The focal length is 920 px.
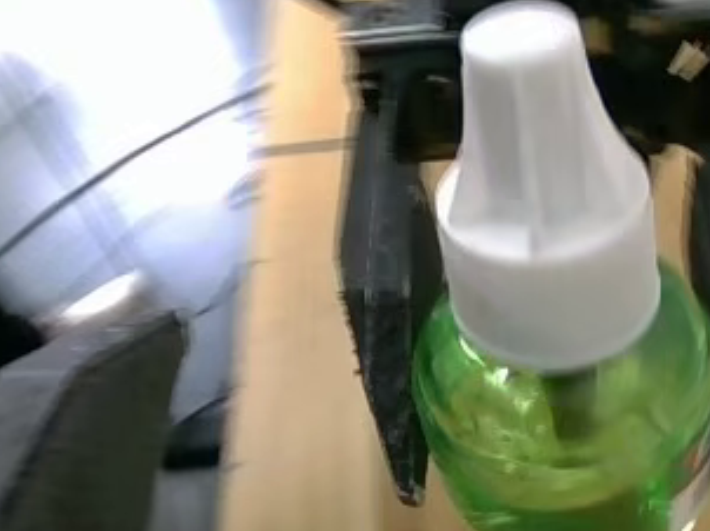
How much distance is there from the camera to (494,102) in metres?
0.092

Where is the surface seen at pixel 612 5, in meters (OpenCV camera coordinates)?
(0.042, -0.042, 0.146)

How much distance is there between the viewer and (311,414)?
0.343m

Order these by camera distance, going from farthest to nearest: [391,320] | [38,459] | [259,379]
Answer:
[259,379] > [391,320] > [38,459]

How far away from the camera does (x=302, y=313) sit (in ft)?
1.238

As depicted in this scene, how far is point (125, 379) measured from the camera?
0.088 metres

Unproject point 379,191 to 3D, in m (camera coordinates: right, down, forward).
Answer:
(0.004, -0.012, 0.153)

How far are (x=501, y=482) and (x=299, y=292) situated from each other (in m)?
0.269

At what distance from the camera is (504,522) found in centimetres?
12.4

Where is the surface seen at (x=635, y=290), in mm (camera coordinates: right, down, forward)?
(32, 3, 104)

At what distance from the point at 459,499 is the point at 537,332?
3.6 cm

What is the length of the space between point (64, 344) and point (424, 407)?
0.053 meters

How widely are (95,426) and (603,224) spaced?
0.181ft

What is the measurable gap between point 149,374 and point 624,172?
0.054 metres

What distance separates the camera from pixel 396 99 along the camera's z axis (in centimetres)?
16.2

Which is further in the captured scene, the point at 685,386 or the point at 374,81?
the point at 374,81

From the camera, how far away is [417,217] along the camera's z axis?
0.151 metres

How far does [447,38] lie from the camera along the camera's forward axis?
159 mm

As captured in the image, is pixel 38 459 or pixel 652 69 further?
pixel 652 69

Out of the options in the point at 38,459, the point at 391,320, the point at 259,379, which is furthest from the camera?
the point at 259,379

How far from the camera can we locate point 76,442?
0.077 metres

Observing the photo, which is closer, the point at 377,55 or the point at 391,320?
the point at 391,320
